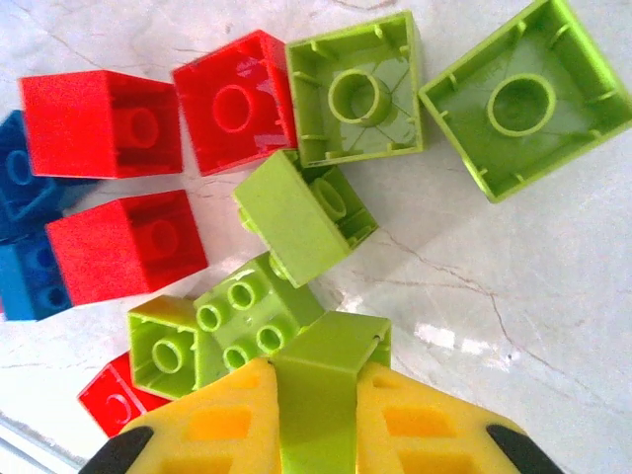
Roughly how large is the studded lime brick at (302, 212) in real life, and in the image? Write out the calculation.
Physical size ~ 3.1 cm
Edge pixels: (266, 161), (337, 261)
Apparent size = sqrt((337 - 266)**2 + (261 - 161)**2) = 123 px
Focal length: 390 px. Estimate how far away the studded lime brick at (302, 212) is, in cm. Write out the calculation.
Distance = focal length * physical size / apparent size = 390 * 3.1 / 123 = 9.8 cm
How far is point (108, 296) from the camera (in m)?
0.131
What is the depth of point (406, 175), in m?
0.116
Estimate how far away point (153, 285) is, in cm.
12.5
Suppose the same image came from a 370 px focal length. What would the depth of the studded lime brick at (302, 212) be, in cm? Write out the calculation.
Distance = focal length * physical size / apparent size = 370 * 3.1 / 123 = 9.3 cm
